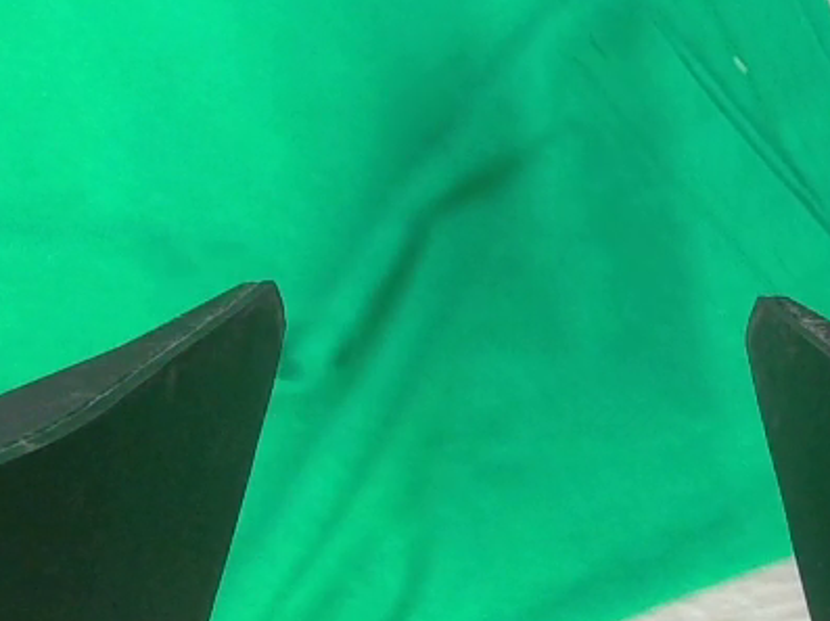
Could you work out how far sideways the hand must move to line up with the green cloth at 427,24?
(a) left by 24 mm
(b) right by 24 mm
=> (a)
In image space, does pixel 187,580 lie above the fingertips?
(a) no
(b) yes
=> (a)
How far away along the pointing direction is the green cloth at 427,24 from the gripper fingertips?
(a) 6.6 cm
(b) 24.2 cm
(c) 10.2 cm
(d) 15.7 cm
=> (c)
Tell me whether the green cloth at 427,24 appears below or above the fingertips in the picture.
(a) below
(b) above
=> (b)
